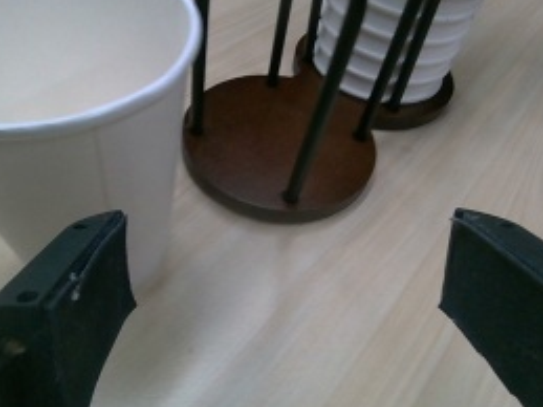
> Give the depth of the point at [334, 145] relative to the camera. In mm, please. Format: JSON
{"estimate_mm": 253}
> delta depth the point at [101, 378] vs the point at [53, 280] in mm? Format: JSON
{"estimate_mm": 100}
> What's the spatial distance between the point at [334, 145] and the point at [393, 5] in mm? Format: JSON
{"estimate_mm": 77}
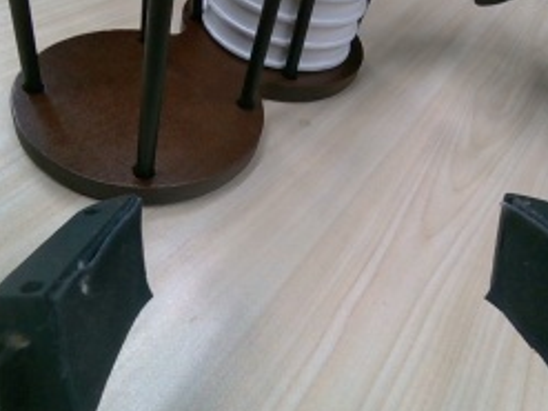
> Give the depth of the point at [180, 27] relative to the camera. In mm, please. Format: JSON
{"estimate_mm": 272}
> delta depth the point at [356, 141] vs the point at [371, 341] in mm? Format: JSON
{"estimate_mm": 69}
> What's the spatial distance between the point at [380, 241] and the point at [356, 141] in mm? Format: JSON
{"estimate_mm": 62}
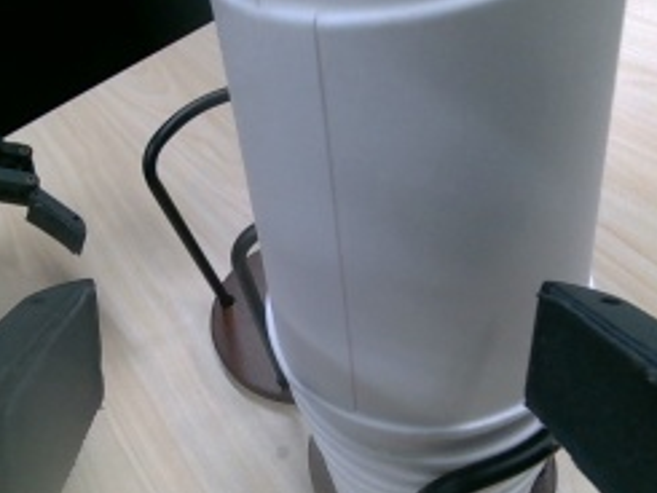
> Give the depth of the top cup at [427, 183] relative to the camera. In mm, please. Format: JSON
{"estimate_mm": 106}
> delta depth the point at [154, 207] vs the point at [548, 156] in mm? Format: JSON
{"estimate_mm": 307}
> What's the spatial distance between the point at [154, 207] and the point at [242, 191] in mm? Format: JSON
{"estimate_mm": 67}
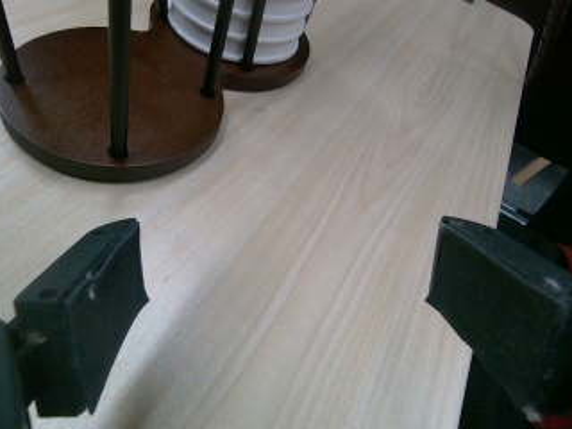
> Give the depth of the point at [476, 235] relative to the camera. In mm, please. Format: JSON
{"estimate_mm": 77}
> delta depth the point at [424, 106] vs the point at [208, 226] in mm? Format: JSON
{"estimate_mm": 122}
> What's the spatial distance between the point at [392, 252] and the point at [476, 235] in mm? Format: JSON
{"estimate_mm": 123}
